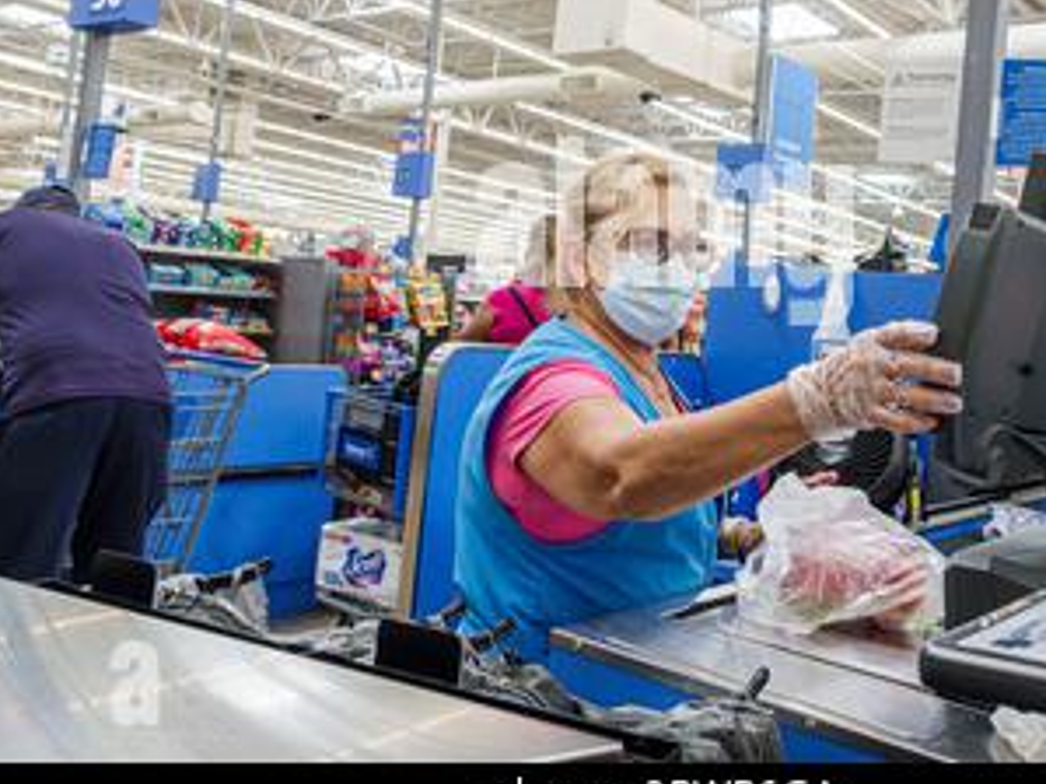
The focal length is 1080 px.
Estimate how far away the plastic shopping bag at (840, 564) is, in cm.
146.4
